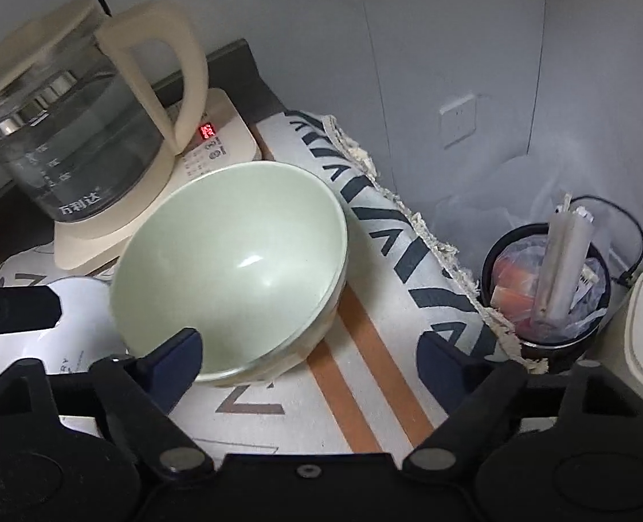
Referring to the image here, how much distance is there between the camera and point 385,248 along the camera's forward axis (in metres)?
0.29

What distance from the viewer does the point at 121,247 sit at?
13.61 inches

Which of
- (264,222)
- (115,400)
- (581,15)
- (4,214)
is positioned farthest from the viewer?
(581,15)

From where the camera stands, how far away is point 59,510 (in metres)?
0.04

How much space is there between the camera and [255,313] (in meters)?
0.30

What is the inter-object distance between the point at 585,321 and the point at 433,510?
2.125 ft

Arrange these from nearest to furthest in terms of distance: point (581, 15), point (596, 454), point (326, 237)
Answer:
1. point (596, 454)
2. point (326, 237)
3. point (581, 15)

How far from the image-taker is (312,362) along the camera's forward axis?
0.27 metres

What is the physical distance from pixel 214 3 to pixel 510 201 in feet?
2.18

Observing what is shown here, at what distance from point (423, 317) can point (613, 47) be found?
2.086ft

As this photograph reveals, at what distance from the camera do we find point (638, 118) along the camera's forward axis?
1.844 ft

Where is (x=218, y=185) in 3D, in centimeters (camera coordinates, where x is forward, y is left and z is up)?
(28.4, 7.1, 5.2)

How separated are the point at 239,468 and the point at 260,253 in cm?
25.5

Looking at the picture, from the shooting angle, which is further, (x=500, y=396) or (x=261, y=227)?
(x=261, y=227)

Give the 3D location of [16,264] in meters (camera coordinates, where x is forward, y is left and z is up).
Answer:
(0.377, 0.329, -0.009)

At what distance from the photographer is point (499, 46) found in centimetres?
64.2

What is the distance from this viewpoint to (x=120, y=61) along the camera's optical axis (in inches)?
10.84

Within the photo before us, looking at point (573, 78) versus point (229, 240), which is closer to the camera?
point (229, 240)

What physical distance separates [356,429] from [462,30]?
0.61 metres

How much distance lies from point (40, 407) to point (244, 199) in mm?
236

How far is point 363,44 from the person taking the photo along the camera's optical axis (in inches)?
20.78

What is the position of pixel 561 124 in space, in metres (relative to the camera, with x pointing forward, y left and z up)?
(0.765, -0.511, 0.278)
